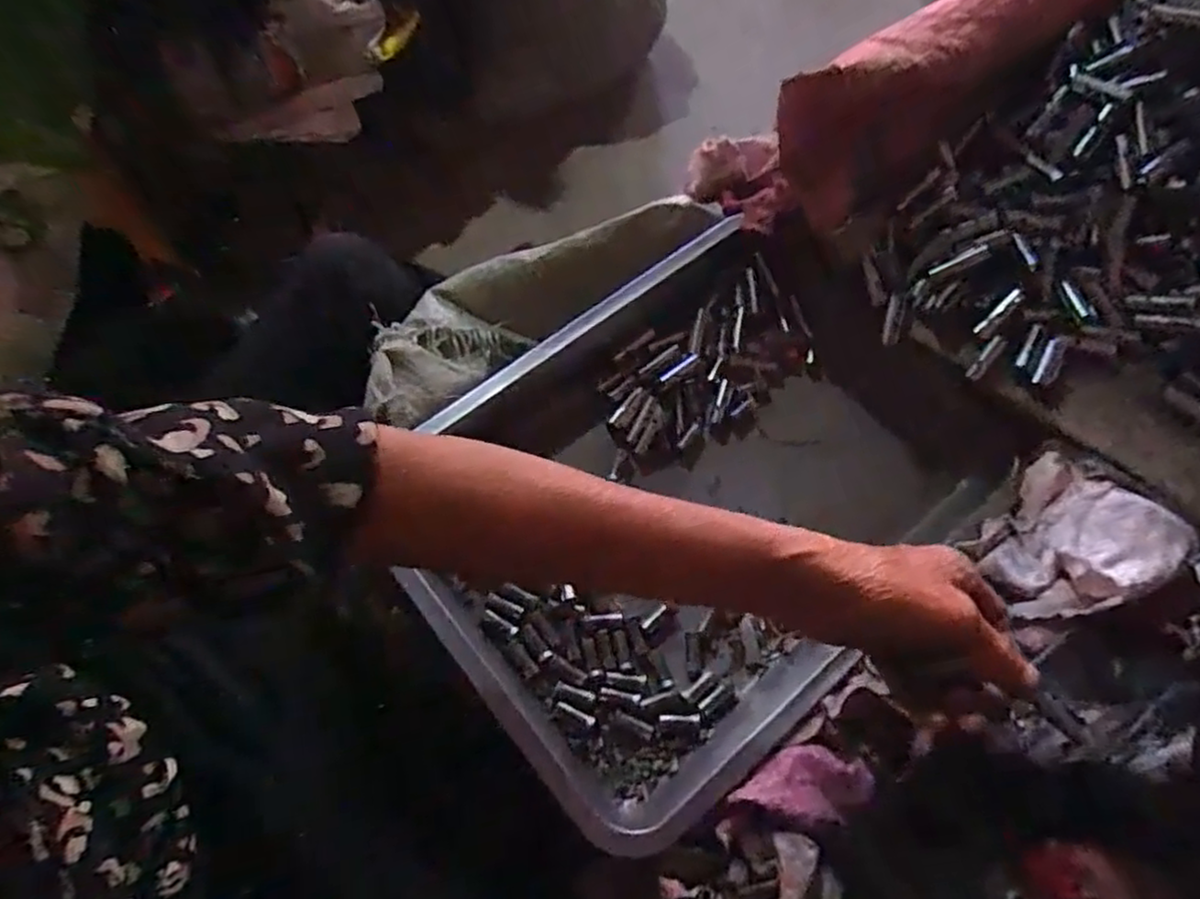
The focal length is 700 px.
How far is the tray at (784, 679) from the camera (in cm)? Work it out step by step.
Edges: (595, 848), (982, 478)
True size: about 35.6 cm
Size in the image = sqrt((982 - 595)^2 + (848 - 478)^2) = 535 px
Distance = focal length * true size / size in the image = 700 * 35.6 / 535 = 46.6 cm
